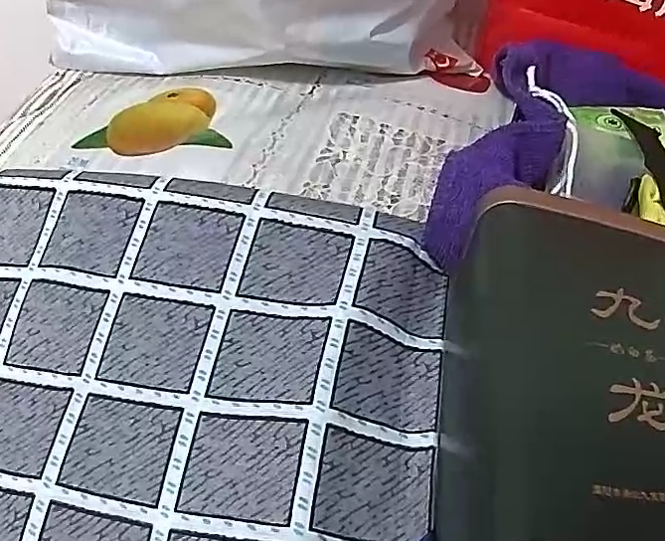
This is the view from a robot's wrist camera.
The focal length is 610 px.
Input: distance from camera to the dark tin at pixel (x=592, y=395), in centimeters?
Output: approx. 13.3 cm
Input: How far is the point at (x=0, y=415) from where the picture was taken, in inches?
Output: approx. 7.5 in
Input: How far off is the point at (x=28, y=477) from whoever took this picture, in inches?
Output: approx. 6.9 in
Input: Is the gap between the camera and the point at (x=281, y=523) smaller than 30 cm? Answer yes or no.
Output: yes
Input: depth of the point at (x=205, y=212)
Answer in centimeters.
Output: approx. 23.6 cm
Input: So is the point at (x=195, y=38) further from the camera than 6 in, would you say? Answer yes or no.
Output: yes
